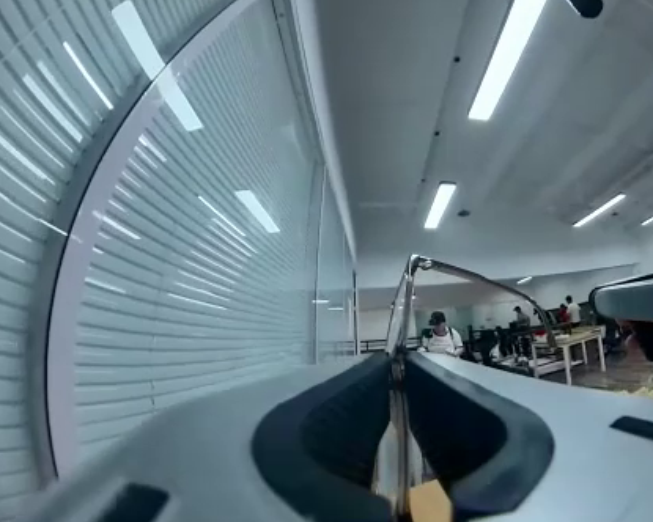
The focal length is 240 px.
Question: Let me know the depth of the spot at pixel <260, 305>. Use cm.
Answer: 70.3 cm.

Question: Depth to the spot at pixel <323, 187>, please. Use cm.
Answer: 146.4 cm.

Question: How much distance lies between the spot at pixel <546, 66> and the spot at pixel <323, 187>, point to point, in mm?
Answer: 2728 mm.

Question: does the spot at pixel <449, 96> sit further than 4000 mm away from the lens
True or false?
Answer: False.

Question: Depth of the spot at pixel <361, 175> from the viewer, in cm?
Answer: 363.6 cm.

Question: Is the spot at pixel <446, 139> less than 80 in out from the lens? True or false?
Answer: False.

